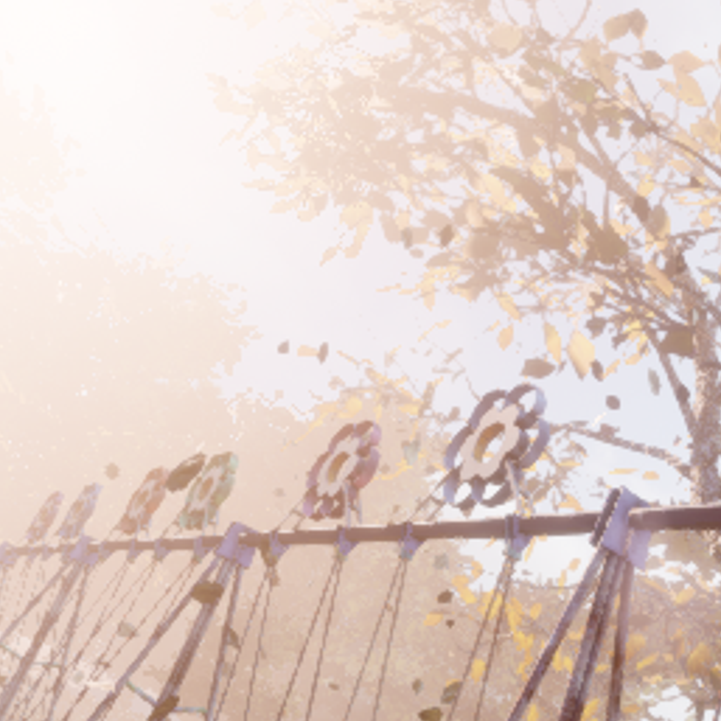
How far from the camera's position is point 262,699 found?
42748 mm

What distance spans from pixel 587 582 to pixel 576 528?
2.14 feet

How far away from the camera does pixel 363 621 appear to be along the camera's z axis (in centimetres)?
5935

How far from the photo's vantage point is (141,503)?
14.6 meters

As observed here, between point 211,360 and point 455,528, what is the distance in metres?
76.2

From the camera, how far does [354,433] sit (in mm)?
9568

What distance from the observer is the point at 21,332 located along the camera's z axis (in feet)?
241

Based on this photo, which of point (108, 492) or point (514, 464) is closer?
point (514, 464)

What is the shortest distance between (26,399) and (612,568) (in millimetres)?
67653

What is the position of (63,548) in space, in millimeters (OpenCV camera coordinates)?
(-4947, 3369, 16543)

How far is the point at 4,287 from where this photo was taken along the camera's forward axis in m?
73.8

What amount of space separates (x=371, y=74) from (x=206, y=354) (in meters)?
60.4

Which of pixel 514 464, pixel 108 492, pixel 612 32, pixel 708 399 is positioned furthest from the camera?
pixel 108 492

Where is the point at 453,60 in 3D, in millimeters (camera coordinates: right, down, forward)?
(2919, -8445, 26721)

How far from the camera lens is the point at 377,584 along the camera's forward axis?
185ft

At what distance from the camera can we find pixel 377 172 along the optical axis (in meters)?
25.9

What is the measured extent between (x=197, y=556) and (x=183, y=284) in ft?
241

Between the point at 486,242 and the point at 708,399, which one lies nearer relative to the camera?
the point at 486,242

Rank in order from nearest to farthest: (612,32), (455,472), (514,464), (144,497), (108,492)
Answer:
(514,464)
(455,472)
(144,497)
(612,32)
(108,492)

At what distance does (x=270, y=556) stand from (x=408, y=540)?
254 cm

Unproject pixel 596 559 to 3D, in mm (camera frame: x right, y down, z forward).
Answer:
(1471, 1242, 5284)

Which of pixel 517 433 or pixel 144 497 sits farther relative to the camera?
pixel 144 497

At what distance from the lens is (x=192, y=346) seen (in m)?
79.8
